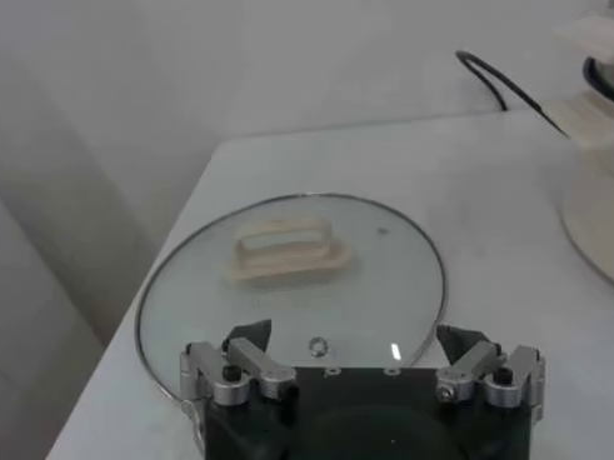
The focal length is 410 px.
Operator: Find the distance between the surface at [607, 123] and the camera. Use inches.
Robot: 11.0 inches
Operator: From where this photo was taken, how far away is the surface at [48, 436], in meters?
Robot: 0.642 meters
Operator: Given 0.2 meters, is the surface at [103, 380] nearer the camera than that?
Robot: no
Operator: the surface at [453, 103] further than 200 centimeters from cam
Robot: no
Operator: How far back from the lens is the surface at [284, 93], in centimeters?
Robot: 62.8 centimeters
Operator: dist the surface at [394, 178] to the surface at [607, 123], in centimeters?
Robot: 25.6 centimeters
